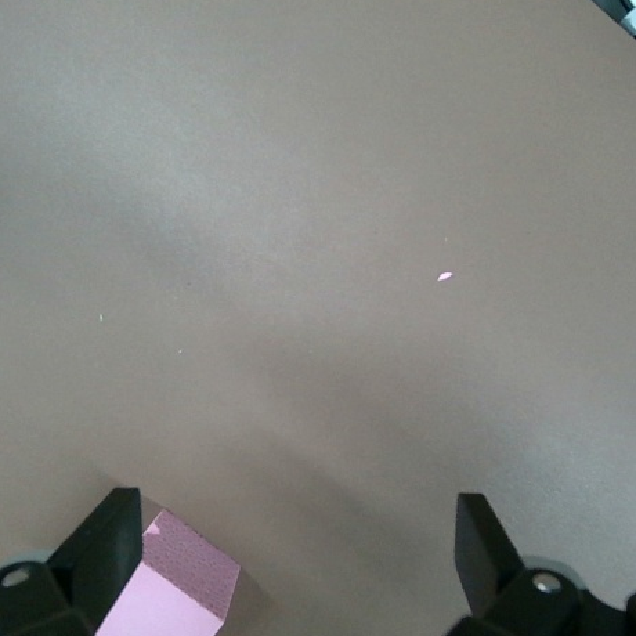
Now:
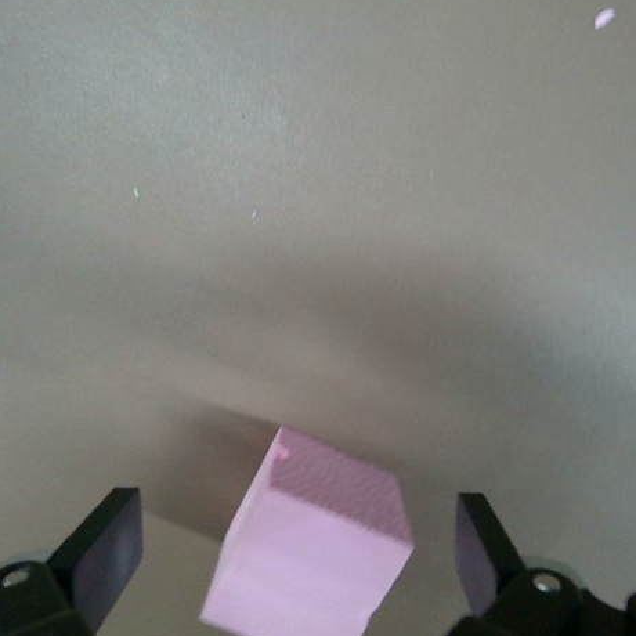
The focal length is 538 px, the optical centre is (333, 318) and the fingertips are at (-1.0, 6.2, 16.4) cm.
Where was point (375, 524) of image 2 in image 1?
[201, 600]
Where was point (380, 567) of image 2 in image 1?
[198, 632]
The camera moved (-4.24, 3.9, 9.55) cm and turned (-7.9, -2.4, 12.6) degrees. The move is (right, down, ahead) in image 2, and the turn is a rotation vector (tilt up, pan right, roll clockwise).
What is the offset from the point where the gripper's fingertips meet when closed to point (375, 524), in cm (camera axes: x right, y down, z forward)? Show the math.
Same point in image 1: (201, 600)
Lens distortion: small
Without the rotation = (201, 600) rotated by (7.9, 2.4, -12.6) degrees = (284, 528)
Parallax in x = 284 - 375 = -91 px
Pixels from centre = 284 - 333 = -49 px
Depth = (focal length * move right - pixels from centre * move ahead) / parallax = (538 * (-4.24) - (-49) * 9.55) / (-91) = (-2281.12 - (-467.95)) / (-91) = -1813.17 / (-91) = 19.9 cm
Right of the camera = (x - centre x) * depth / focal length = (375 - 333) * 19.9 / 538 = 1.6 cm
Down from the camera = (y - centre y) * depth / focal length = (524 - 318) * 19.9 / 538 = 7.6 cm
Offset = (right, down, depth) - fingertips = (1.6, 7.6, 19.9) - (-1.0, 6.2, 16.4) = (2.6, 1.4, 3.5) cm
Between the fingers? no
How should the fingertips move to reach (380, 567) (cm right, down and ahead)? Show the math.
Same point in image 1: (198, 632)
Lens distortion: small
Without the rotation = (198, 632) rotated by (7.9, 2.4, -12.6) degrees = (288, 555)
Parallax in x = 288 - 380 = -92 px
Pixels from centre = 288 - 333 = -45 px
Depth = (focal length * move right - pixels from centre * move ahead) / parallax = (538 * (-4.24) - (-45) * 9.55) / (-92) = (-2281.12 - (-429.75)) / (-92) = -1851.37 / (-92) = 20.1 cm
Right of the camera = (x - centre x) * depth / focal length = (380 - 333) * 20.1 / 538 = 1.8 cm
Down from the camera = (y - centre y) * depth / focal length = (567 - 318) * 20.1 / 538 = 9.3 cm
Offset = (right, down, depth) - fingertips = (1.8, 9.3, 20.1) - (-1.0, 6.2, 16.4) = (2.8, 3.1, 3.7) cm
Between the fingers? no
